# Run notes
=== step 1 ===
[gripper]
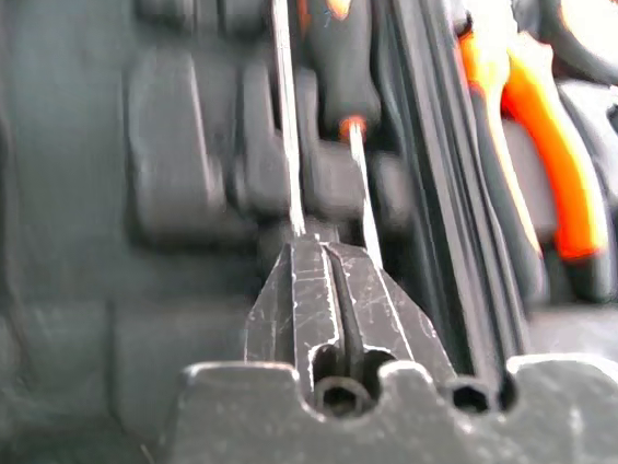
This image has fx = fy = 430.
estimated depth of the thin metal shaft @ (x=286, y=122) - 13.3 cm.
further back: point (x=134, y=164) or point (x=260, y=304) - Point (x=134, y=164).
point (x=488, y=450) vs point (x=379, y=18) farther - Point (x=379, y=18).
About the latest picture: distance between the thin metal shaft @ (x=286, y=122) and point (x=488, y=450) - 10.9 cm.
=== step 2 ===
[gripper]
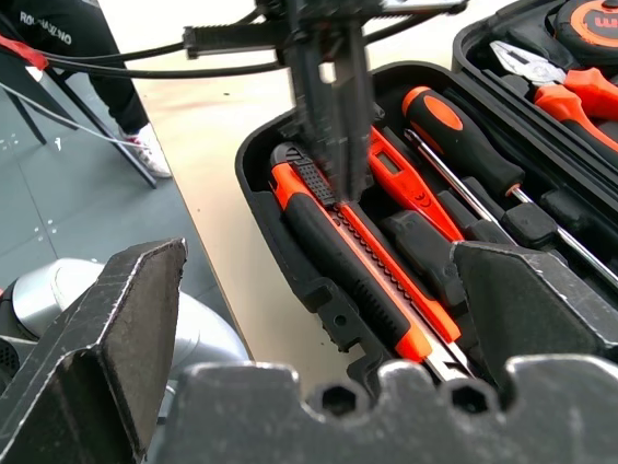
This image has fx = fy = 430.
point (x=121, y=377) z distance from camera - 6.2 cm.
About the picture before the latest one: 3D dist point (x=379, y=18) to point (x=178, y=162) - 9.4 cm.
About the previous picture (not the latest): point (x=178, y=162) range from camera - 11.5 cm.
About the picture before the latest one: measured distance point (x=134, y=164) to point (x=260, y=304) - 6.2 cm.
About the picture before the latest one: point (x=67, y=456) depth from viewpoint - 9.4 cm.
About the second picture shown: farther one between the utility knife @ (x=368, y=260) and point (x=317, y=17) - The utility knife @ (x=368, y=260).
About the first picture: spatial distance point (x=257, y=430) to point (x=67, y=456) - 7.7 cm.
